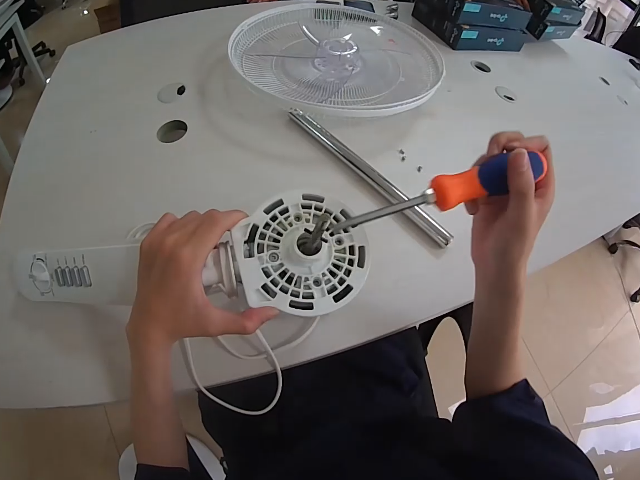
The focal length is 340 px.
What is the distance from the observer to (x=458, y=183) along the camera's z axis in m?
0.229

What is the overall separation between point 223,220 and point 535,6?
1213mm

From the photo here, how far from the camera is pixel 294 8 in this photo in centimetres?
69.6

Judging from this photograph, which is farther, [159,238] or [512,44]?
[512,44]

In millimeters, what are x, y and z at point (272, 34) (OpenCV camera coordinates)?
(-125, -472, 685)

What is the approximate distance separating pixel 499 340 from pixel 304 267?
0.219 metres

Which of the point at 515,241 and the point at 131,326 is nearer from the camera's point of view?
the point at 515,241

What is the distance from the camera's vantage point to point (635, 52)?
122.4 cm

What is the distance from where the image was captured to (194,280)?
27.3 centimetres

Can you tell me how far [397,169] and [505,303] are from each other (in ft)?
1.057

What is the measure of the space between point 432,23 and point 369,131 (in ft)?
1.816

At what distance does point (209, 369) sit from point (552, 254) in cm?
61.6

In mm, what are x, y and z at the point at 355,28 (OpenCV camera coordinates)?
(73, -518, 721)

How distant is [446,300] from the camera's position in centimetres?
46.9

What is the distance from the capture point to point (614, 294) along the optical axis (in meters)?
1.215

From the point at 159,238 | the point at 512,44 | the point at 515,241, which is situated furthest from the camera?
the point at 512,44

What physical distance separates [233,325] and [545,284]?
1.453 m

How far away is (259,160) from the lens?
0.540m

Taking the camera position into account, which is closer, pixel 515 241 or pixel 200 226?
pixel 515 241

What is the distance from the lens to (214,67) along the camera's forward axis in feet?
2.142

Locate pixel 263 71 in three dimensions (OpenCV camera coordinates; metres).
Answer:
(-0.122, -0.335, 0.622)

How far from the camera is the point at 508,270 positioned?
0.267 m

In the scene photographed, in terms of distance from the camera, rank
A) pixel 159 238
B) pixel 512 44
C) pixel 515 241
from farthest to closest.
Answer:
pixel 512 44 → pixel 159 238 → pixel 515 241
